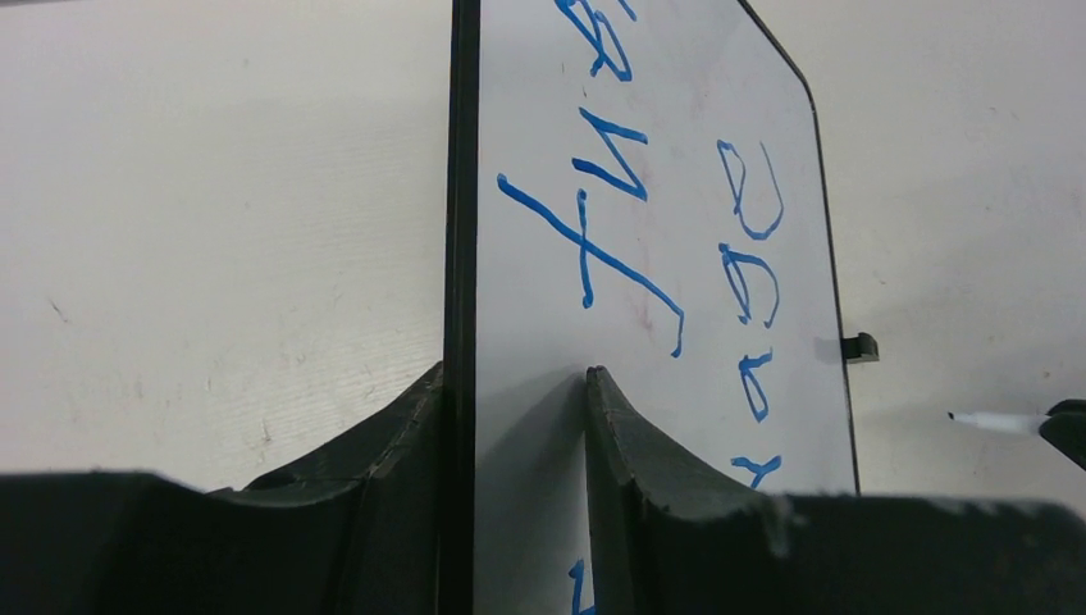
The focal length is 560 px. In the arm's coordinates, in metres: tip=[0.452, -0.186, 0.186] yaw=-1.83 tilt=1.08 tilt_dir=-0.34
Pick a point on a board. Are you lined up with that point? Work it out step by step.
Board: pixel (653, 249)
Spot straight below the gripper: (520, 377)
Error right in the image ≈ 0.046 m
Error up in the image ≈ 0.044 m
Image right, in the arm's axes = (cos(yaw), sin(yaw)) = (cos(-1.83), sin(-1.83)) = (-0.256, -0.967)
Image up, in the arm's axes = (-sin(yaw), cos(yaw)) = (0.967, -0.256)
Move = error right × image right + error up × image up = 0.046 × (-0.256, -0.967) + 0.044 × (0.967, -0.256) = (0.031, -0.056) m
New position = tip + move = (0.452, -0.186) + (0.031, -0.056) = (0.483, -0.242) m
Distance to move = √(0.031² + (-0.056)²) = 0.064 m
Lined up (within 0.02 m)? 0.064 ≥ 0.02, so no
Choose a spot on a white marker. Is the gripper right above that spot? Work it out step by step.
White marker: pixel (1012, 423)
Spot straight below the gripper: (520, 377)
Error right in the image ≈ 0.230 m
Error up in the image ≈ -0.012 m
Image right, in the arm's axes = (cos(yaw), sin(yaw)) = (cos(-1.83), sin(-1.83)) = (-0.256, -0.967)
Image up, in the arm's axes = (-sin(yaw), cos(yaw)) = (0.967, -0.256)
Move = error right × image right + error up × image up = 0.230 × (-0.256, -0.967) + (-0.012) × (0.967, -0.256) = (-0.070, -0.219) m
New position = tip + move = (0.452, -0.186) + (-0.070, -0.219) = (0.382, -0.405) m
Distance to move = √((-0.070)² + (-0.219)²) = 0.230 m
Lined up (within 0.02 m)? 0.230 ≥ 0.02, so no
